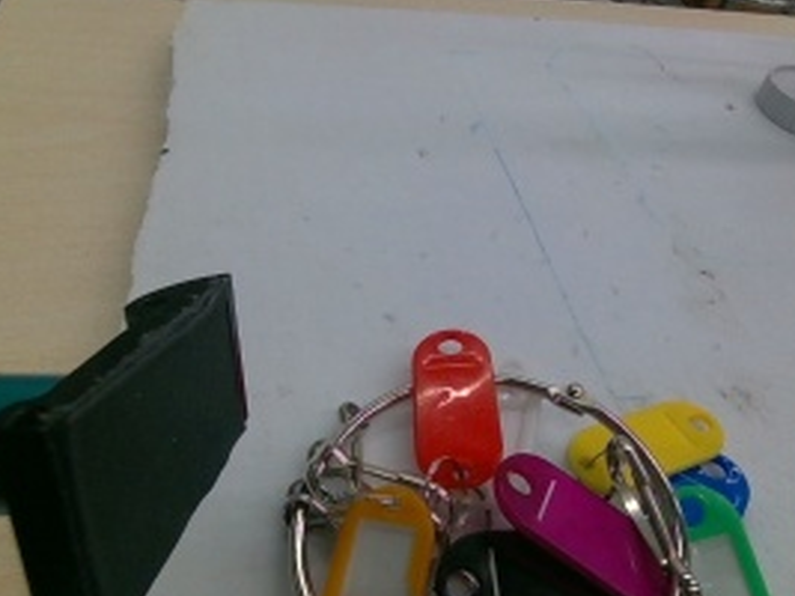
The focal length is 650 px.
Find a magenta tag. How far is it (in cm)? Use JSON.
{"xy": [564, 517], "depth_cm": 14.3}
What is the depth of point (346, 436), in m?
0.165
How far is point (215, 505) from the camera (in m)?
0.153
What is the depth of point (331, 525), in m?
0.151
